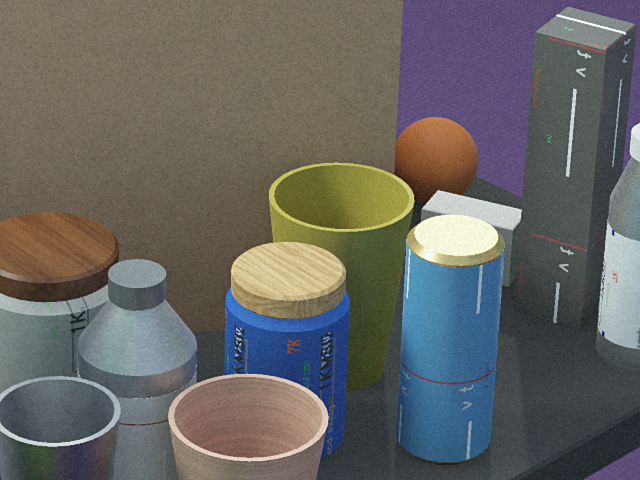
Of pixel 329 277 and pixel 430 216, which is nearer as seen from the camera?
pixel 329 277

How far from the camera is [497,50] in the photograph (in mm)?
4153

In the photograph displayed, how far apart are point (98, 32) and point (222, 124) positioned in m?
0.092

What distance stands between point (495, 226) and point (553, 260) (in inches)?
2.15

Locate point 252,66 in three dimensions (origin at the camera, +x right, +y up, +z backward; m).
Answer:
(-0.038, 0.099, -1.518)

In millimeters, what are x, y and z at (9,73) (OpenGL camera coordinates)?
(-175, 94, -1505)

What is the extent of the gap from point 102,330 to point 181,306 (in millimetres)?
213

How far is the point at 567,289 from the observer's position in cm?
160.6

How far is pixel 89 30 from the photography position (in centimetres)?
149.7

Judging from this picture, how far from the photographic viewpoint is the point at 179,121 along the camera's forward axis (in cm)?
153.1

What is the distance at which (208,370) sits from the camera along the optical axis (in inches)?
61.51

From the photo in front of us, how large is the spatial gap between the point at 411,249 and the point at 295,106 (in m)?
0.146

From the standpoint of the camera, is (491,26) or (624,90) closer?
(624,90)

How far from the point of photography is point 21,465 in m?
1.327

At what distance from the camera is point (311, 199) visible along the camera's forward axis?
155.3 centimetres

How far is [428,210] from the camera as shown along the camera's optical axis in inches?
65.21
